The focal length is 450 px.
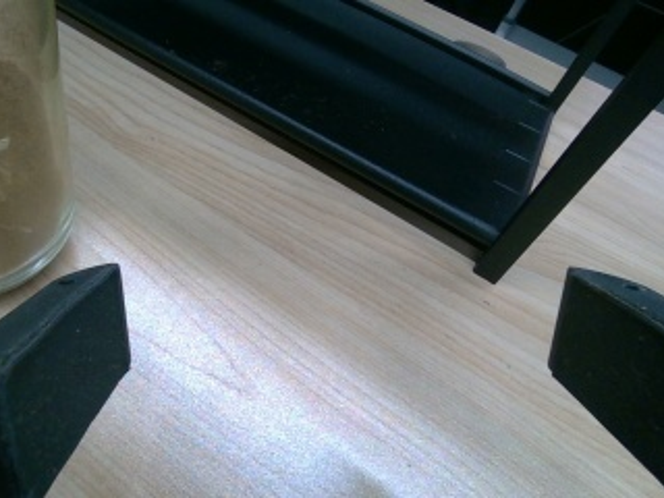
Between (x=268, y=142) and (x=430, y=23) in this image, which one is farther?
(x=430, y=23)

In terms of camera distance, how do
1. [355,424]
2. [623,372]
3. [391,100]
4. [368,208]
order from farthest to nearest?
1. [391,100]
2. [368,208]
3. [355,424]
4. [623,372]

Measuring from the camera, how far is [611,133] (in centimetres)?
20.9

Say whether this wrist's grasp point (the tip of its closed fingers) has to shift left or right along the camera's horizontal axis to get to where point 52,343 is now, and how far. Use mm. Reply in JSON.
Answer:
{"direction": "left", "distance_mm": 42}

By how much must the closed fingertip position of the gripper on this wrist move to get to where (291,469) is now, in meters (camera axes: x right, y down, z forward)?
(-0.015, 0.072, 0.051)

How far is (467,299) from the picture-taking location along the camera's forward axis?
256 millimetres

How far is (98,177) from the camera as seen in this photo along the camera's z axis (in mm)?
230

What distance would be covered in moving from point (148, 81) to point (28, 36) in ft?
0.616

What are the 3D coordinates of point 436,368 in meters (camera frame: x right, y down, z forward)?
(0.049, 0.057, 0.218)

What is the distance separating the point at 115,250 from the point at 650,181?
0.475m

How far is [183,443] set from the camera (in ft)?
0.514

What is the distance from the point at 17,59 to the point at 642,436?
175mm

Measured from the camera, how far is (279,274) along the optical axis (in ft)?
0.739

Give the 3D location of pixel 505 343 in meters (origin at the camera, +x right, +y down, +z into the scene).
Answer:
(0.090, 0.050, 0.244)

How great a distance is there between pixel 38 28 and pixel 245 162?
0.152m

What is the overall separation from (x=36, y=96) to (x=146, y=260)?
0.087 meters

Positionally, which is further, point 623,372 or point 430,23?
point 430,23

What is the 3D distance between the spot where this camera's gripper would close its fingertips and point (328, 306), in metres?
0.111

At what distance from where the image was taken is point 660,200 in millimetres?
429

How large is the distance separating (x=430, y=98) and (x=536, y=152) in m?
0.097

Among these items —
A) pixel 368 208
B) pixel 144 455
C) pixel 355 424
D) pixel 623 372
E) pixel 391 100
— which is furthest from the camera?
pixel 391 100

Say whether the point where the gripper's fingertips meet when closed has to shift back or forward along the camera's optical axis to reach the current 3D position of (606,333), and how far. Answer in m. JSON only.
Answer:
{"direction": "back", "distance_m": 0.030}

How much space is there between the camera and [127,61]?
314mm

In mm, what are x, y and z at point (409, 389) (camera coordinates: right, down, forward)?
(34, 63, 205)

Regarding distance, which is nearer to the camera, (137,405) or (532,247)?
(137,405)

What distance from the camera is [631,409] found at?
0.258 feet

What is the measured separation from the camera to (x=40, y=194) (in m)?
0.157
